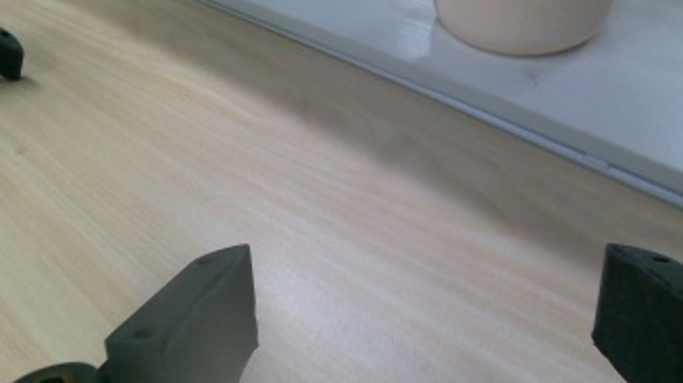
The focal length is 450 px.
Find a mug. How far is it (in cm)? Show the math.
Position in the image: (523, 15)
Edge pixels: (442, 23), (602, 23)
Apparent size = 602 - 442 = 160 px
Real size ≈ 7.1 cm
Distance = focal length · real size / apparent size = 450 · 7.1 / 160 = 20.0 cm
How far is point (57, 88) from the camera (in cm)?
23.8
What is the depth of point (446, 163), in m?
0.191
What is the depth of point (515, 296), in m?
0.153
